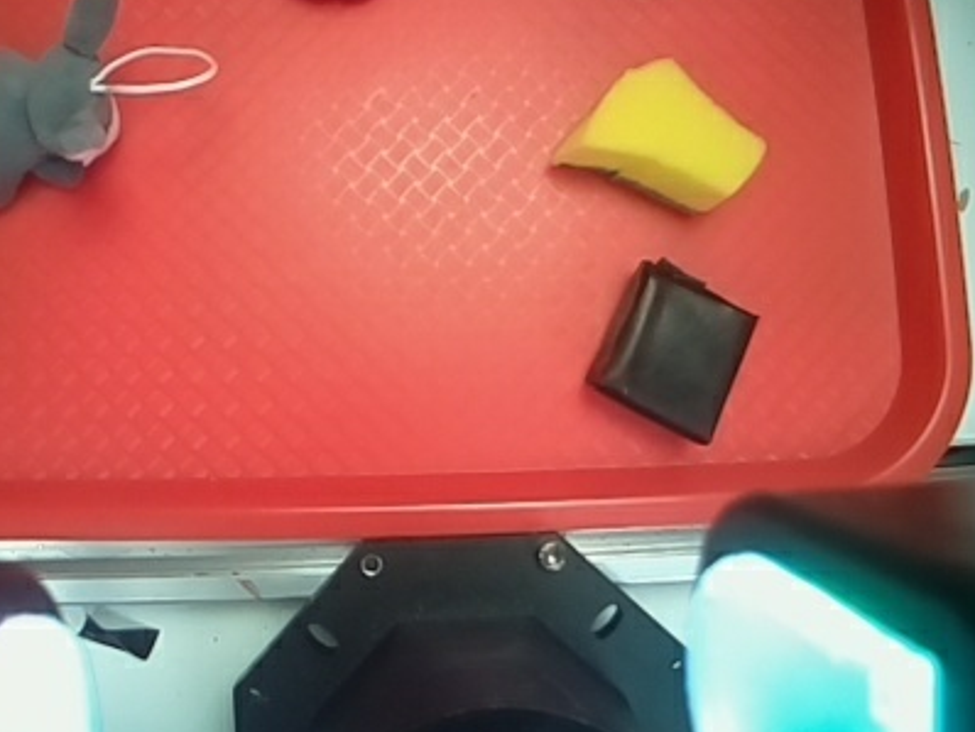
Question: Find a grey plush rabbit. Give the pixel, then the depth in inches.
Answer: (40, 118), 10 inches

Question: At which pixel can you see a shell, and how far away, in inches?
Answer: Not in this picture

Question: Give a pixel on a glossy black block, and its distance along the optical axis in inches.
Answer: (672, 348), 11 inches

Question: Where in the image do you see the yellow sponge wedge, and how far from the camera (in inches)?
Answer: (662, 145), 11 inches

